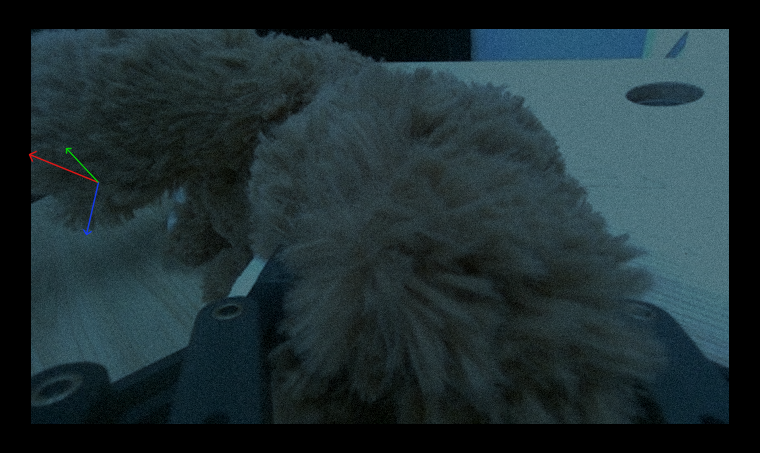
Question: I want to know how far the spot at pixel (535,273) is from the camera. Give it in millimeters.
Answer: From the viewpoint of this photo, the spot at pixel (535,273) is 65mm away.

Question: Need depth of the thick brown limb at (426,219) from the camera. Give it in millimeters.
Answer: The thick brown limb at (426,219) is at a depth of 69mm.

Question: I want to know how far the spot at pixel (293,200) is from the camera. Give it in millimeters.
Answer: In camera coordinates, the spot at pixel (293,200) has a depth of 93mm.

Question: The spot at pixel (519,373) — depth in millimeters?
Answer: The camera's distance to the spot at pixel (519,373) comes out to 62mm.

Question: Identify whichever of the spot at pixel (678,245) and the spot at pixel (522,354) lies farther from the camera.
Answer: Of the two, the spot at pixel (678,245) and the spot at pixel (522,354), the farther is the spot at pixel (678,245).

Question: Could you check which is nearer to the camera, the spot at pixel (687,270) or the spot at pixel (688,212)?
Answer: Of the spot at pixel (687,270) and the spot at pixel (688,212), the lower depth value goes to the spot at pixel (687,270).

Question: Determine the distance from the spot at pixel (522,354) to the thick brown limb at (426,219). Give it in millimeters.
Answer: From the spot at pixel (522,354) to the thick brown limb at (426,219) it is 29mm.

